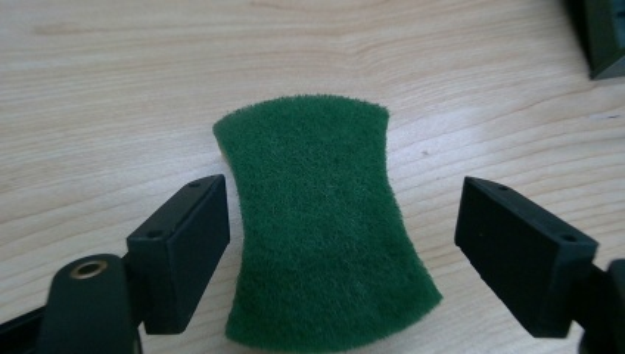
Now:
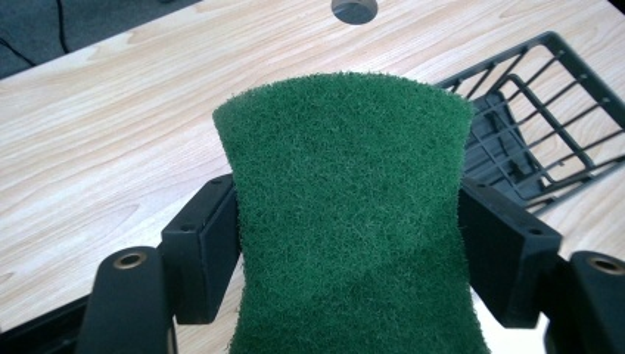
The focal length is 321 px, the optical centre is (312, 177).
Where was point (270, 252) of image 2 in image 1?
moved
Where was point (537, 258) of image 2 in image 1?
on the gripper
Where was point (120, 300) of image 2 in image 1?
on the gripper
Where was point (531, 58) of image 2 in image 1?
out of view
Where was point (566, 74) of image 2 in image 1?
out of view
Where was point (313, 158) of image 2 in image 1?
moved
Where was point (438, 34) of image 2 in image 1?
out of view
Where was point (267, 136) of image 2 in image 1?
moved
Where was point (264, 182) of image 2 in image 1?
moved
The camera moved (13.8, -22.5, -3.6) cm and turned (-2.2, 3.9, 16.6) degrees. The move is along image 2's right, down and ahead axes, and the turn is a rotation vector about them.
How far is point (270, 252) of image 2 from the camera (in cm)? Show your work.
Match in image 1: it moved, so can't triangulate
Depth ≈ 7.6 cm
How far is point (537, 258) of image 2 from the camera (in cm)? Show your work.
Match in image 1: it moves with the camera, so can't triangulate
Depth ≈ 6.8 cm
